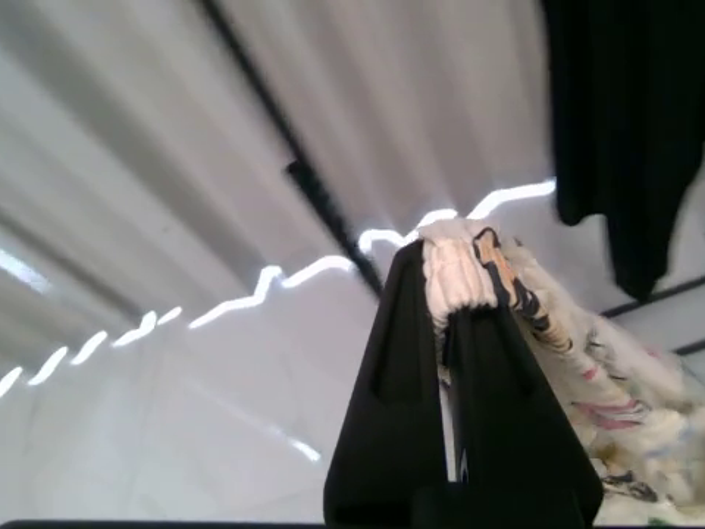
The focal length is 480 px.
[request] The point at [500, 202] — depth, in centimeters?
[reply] ~134.2 cm
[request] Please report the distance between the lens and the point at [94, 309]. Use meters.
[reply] ~1.592 m
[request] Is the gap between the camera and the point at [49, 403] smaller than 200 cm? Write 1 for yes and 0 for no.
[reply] 1
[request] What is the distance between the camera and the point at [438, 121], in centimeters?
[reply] ~117.7 cm
